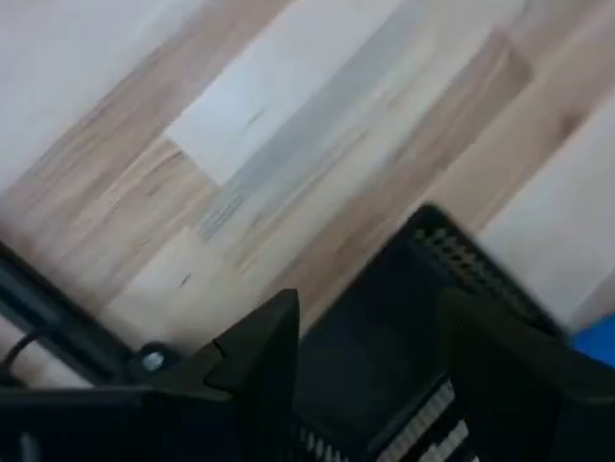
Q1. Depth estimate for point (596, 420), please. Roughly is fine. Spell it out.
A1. forty-nine millimetres

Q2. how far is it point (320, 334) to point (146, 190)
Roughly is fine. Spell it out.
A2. one hundred thirty-one millimetres

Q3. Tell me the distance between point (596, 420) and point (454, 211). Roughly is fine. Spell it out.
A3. two hundred sixteen millimetres

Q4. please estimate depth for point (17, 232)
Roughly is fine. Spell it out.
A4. two hundred thirty-six millimetres

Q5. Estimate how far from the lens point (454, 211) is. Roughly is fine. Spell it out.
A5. two hundred fifty-four millimetres

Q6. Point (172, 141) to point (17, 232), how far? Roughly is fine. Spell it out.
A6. ninety-nine millimetres

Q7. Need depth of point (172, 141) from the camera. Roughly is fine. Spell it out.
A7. two hundred thirty-seven millimetres

